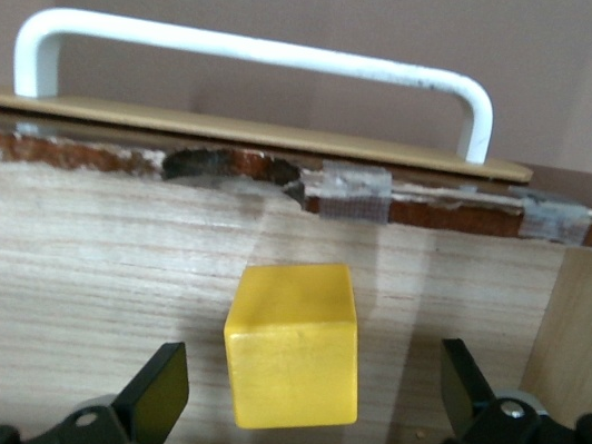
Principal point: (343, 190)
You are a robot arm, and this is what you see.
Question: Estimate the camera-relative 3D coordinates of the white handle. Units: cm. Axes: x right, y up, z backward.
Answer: [-9.9, 5.0, -13.9]

